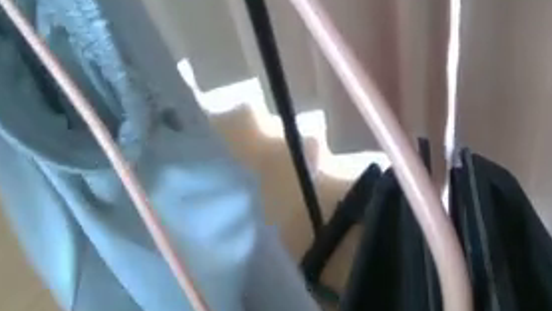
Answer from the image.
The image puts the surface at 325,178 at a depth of 125.8 cm.
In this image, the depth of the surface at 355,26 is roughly 84.6 cm.
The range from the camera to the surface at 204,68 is 119.7 cm.
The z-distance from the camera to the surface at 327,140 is 119.3 cm.
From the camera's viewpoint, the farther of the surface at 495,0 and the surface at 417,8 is the surface at 417,8.
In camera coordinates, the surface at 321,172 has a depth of 126.6 cm.
